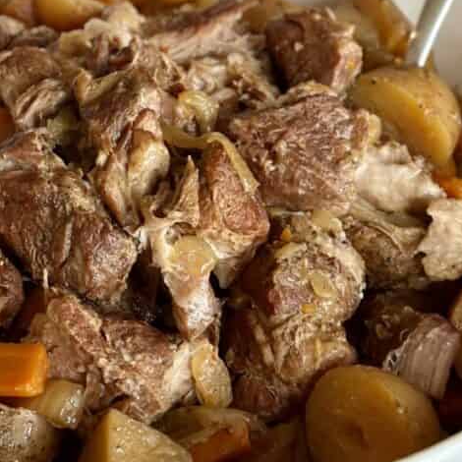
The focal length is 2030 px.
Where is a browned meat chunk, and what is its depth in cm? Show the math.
Location: (292, 314)
Edge pixels: (256, 413), (328, 213)
Apparent size = sqrt((328 - 256)**2 + (413 - 213)**2) = 213 px
Real size ~ 6.4 cm
Distance = focal length * real size / apparent size = 2030 * 6.4 / 213 = 61.0 cm
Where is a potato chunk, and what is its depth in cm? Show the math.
Location: (366, 420)
Edge pixels: (307, 427), (435, 413)
Apparent size = sqrt((435 - 307)**2 + (427 - 413)**2) = 129 px
Real size ~ 3.8 cm
Distance = focal length * real size / apparent size = 2030 * 3.8 / 129 = 59.8 cm
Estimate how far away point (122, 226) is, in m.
0.615
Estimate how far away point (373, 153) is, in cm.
64.7
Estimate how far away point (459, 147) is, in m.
0.691
